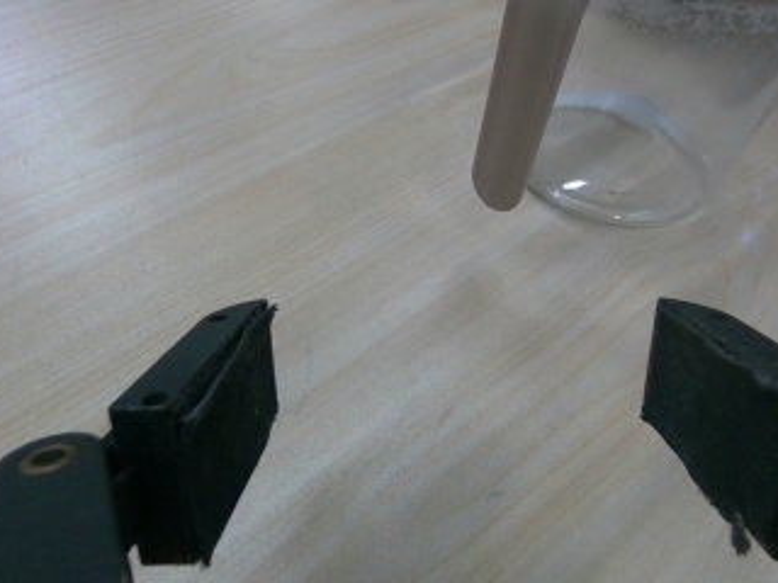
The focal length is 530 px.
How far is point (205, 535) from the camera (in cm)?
6.8
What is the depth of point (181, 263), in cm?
16.4
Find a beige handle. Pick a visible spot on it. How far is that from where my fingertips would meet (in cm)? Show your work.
Where the fingertips would meet: pixel (465, 326), depth ≈ 11.4 cm
Beige handle: pixel (548, 49), depth ≈ 11.6 cm
Forward = object depth - fingertip depth = 11.6 - 11.4 = 0.2 cm
Right of the fingertips ≈ 1.9 cm
Down from the fingertips ≈ -6.1 cm
Total distance = √(forward² + right² + down²) = √(0.2² + 1.9² + (-6.1)²) = 6.4 cm
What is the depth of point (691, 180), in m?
0.19
